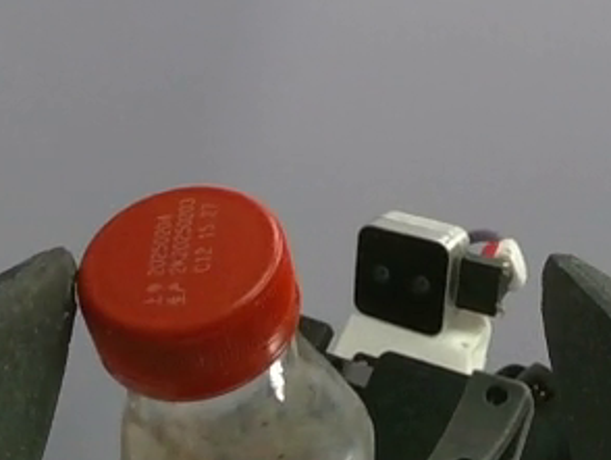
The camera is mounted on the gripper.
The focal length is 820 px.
Q1. how far is pixel (138, 67) from pixel (210, 448) in real life
(1) 0.548 m (2) 1.048 m (3) 2.004 m
A1. 1

Q2. distance from pixel (55, 123) to pixel (404, 394)?
(1) 0.471 m (2) 0.963 m
A2. 1

Q3. I'm trying to figure out if pixel (609, 417) or pixel (210, 448) is closer to the camera. Which?
(1) pixel (210, 448) (2) pixel (609, 417)
A3. 2

Q4. Need depth of pixel (138, 67) from the camera.
(1) 0.171 m (2) 0.340 m (3) 0.086 m (4) 0.673 m
A4. 4

Q5. Between pixel (535, 211) and pixel (404, 394), which is nearer the lens?
(1) pixel (535, 211) (2) pixel (404, 394)
A5. 2

Q6. Can you tell how far pixel (55, 123) is from the camera?
(1) 1.639 m (2) 0.678 m (3) 2.548 m (4) 1.054 m
A6. 2

